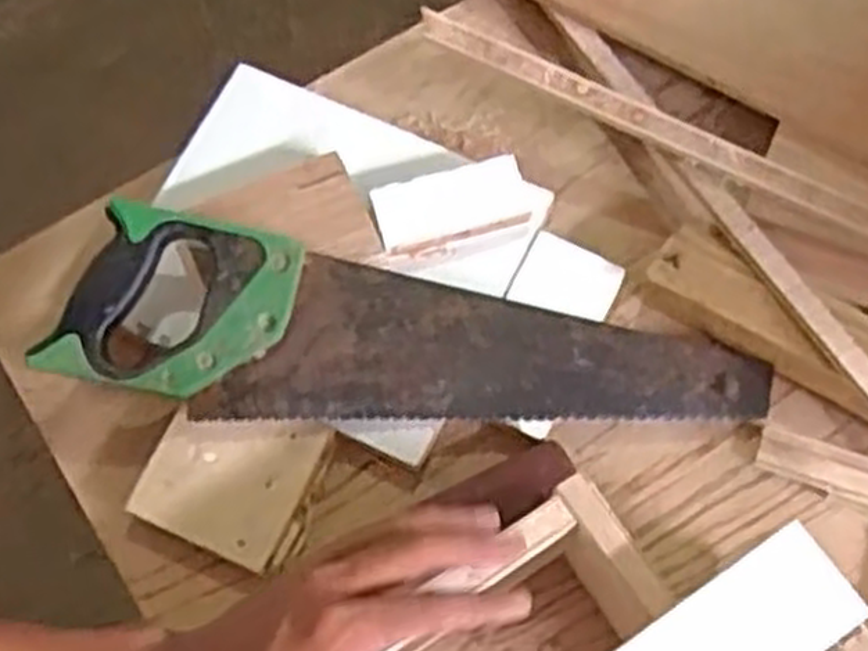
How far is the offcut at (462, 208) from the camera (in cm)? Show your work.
Opposite edges: (378, 234), (549, 191)
Real span ≈ 11.6 cm
Span in the image = √((549 − 378)² + (234 − 191)²) = 176 px
Focal length ≈ 1090 px
Depth = focal length × real span ÷ span in the image = 1090 × 11.6 ÷ 176 = 71.8 cm
